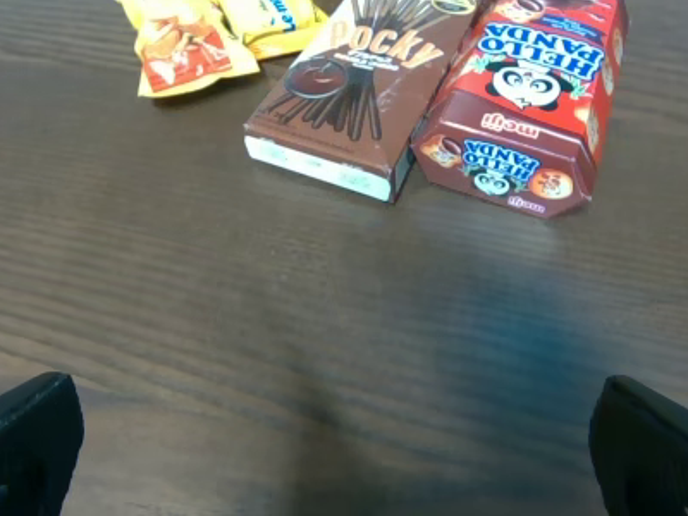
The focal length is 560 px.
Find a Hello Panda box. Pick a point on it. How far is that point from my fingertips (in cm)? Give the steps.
Where the fingertips would meet: at (325, 404), depth: about 9.5 cm
Hello Panda box: at (508, 143), depth: about 23.5 cm
Ahead = object depth - fingertip depth = 23.5 - 9.5 = 14.0 cm
Right of the fingertips: about 7.6 cm
Down from the fingertips: about -6.0 cm
Total distance = sqrt(ahead^2 + right^2 + down^2) = sqrt(14.0^2 + 7.6^2 + (-6.0)^2) = 17.0 cm
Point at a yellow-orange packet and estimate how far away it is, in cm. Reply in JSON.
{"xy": [276, 18], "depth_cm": 32.2}
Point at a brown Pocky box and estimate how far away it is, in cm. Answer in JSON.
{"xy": [329, 128], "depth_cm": 26.2}
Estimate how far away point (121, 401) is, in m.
0.21
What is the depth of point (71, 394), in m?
0.10
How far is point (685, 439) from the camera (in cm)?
7.1
